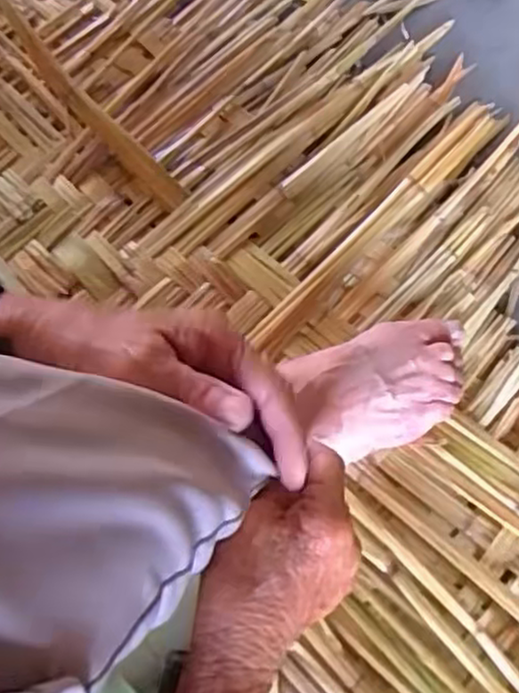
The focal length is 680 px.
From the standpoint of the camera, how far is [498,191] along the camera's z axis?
0.543 m

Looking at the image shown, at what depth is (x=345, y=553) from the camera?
0.367m

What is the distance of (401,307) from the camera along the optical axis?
53.4 cm

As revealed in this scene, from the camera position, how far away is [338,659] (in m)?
0.464

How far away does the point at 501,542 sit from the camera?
0.477 meters

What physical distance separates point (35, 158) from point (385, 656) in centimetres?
45.5

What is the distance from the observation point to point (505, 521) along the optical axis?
476 millimetres

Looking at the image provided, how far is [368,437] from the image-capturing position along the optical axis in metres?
0.489

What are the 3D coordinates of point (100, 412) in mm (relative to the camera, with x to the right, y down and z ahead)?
(-50, 18, 239)

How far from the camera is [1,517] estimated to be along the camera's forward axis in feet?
0.610

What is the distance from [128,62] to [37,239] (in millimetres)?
189

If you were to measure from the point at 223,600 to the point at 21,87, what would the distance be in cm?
46.6

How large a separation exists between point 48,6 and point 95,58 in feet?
0.283

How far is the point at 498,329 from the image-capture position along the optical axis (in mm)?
530

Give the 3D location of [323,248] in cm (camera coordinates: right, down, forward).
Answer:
(5.4, -8.3, 54.9)

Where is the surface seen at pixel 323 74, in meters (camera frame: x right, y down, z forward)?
(0.058, -0.248, 0.579)
